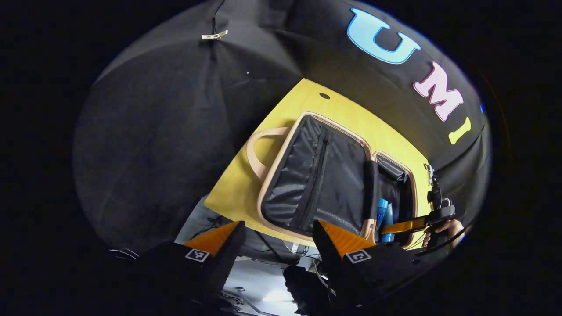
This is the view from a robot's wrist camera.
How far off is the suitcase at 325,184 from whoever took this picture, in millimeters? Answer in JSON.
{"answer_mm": 287}
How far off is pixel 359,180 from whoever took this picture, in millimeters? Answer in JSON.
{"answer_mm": 318}
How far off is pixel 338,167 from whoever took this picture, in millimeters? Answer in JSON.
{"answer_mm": 321}
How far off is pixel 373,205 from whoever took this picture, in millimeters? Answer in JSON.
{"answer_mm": 267}
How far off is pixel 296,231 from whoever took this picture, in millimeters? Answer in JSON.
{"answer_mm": 217}
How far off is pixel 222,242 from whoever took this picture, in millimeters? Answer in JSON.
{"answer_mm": 83}
